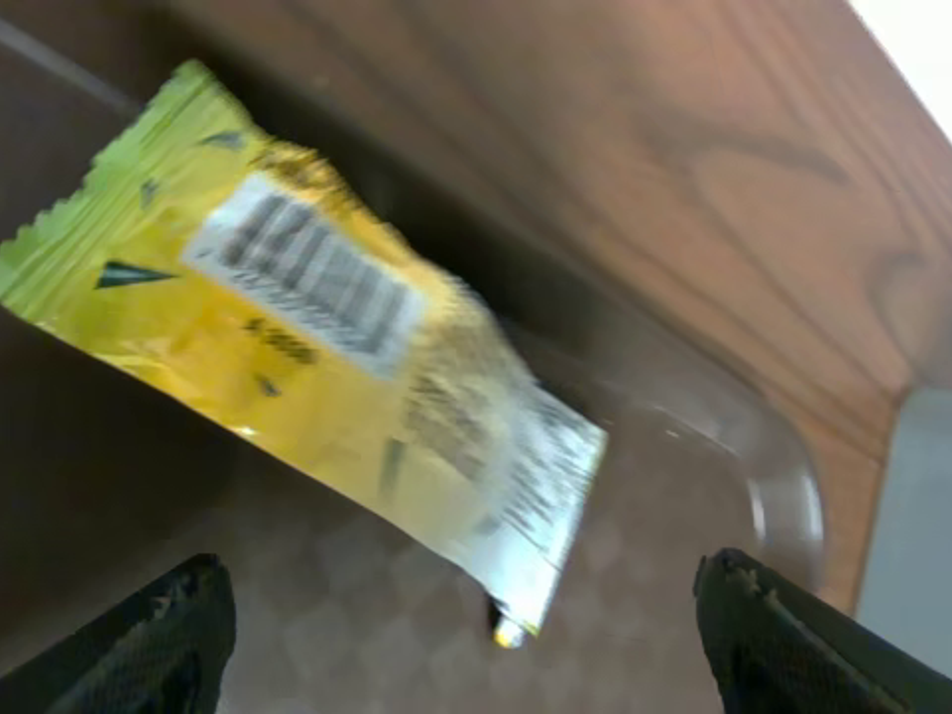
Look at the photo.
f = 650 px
- sideways move needed to align with the brown serving tray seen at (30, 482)? I need it in mm. Return JSON. Use signs: + is left.
- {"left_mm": 68}
- How much more must the gripper move forward for its fingers to be level with the brown serving tray? I need it in mm. Return JSON.
- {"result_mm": 12}
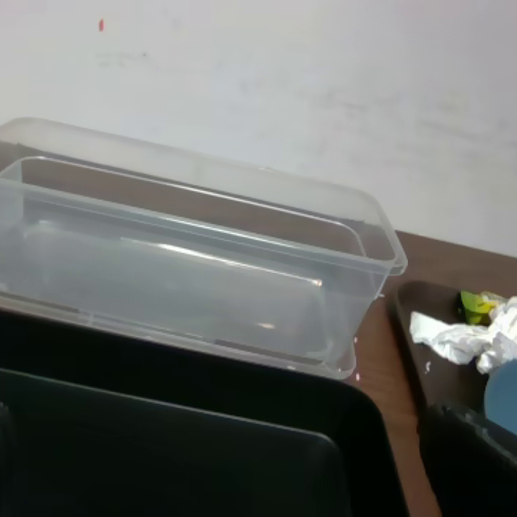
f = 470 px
- sideways move needed to align with the black tray seen at (165, 431)? I need it in mm. Return JSON. Count left as positive.
- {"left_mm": 30}
- How much more must the gripper move forward for its fingers to be level with the black tray seen at (165, 431)? I need it in mm. Return JSON.
- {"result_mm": 136}
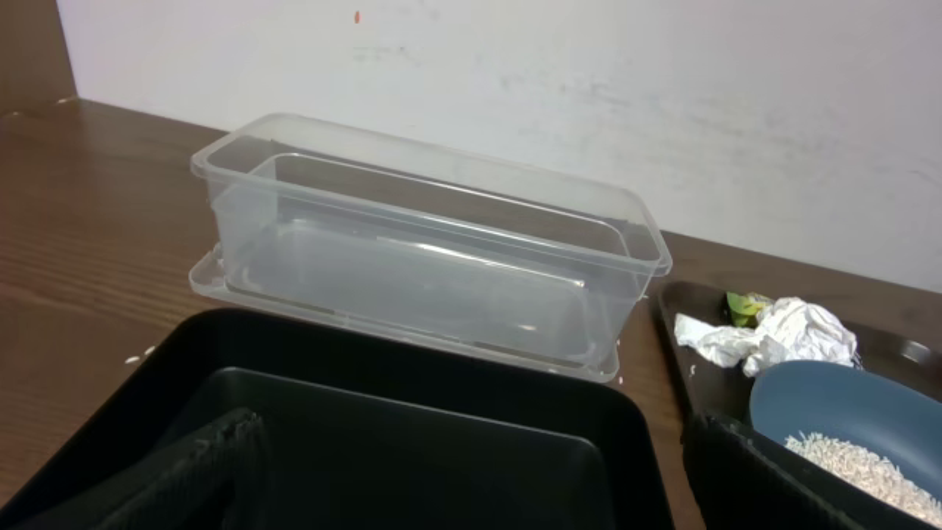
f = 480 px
- sideways move needed to align with the black tray seen at (427, 439)? I need it in mm. Return JSON. Use signs: + is left.
- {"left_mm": 27}
- How much more must the gripper move forward for its fingers to be level with the black tray seen at (427, 439)? I need it in mm. Return JSON.
- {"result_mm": 136}
